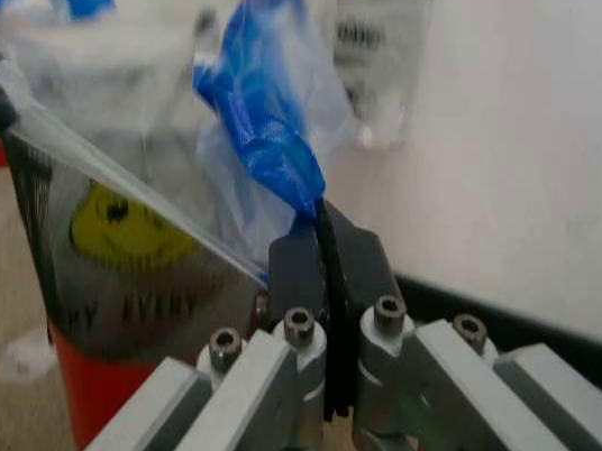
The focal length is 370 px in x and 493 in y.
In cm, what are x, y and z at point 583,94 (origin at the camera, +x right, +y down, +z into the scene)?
(31.3, -10.9, 42.1)

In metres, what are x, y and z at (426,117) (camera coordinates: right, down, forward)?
(0.163, -0.107, 0.487)

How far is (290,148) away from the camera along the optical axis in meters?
0.130

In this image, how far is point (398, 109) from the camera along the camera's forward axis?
49.6cm

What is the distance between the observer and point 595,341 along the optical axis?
472 mm

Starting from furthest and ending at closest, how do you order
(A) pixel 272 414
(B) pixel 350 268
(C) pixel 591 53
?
(C) pixel 591 53 > (B) pixel 350 268 > (A) pixel 272 414

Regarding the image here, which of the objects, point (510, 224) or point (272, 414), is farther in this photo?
point (510, 224)

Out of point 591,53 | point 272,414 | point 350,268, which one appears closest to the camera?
point 272,414

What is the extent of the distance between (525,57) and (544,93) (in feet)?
0.125

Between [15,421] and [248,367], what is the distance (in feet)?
1.405

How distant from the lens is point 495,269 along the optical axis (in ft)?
1.631

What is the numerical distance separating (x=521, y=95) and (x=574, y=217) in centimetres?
12.6

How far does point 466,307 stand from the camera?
522mm

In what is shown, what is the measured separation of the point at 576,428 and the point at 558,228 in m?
0.477

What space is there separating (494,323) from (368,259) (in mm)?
477

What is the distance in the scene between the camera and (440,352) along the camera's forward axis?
0.074m

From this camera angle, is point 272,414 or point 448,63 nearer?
point 272,414

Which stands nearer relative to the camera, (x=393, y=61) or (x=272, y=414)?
(x=272, y=414)

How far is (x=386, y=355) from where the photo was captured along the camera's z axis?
0.086 m

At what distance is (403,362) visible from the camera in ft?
0.277

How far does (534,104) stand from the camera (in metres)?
0.440

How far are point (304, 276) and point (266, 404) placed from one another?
0.039 metres

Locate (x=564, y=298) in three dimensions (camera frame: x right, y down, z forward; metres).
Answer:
(0.329, 0.069, 0.475)
